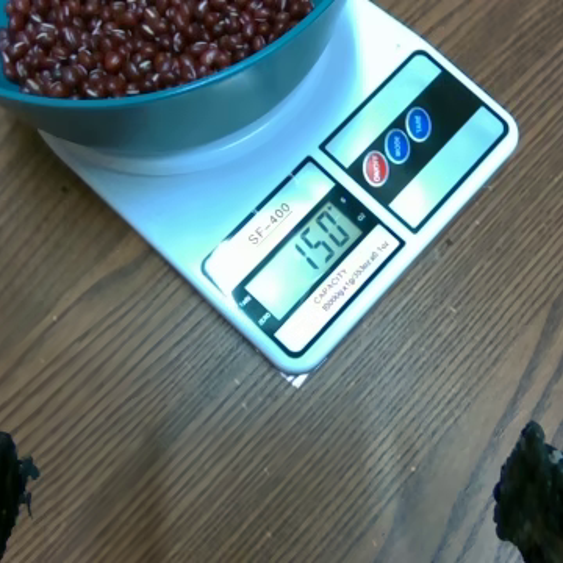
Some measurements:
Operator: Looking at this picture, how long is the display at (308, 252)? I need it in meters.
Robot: 0.052
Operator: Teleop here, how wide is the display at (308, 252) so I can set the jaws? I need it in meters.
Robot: 0.021
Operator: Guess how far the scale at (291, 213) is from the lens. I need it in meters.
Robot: 0.214
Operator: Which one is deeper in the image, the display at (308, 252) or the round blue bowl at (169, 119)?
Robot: display
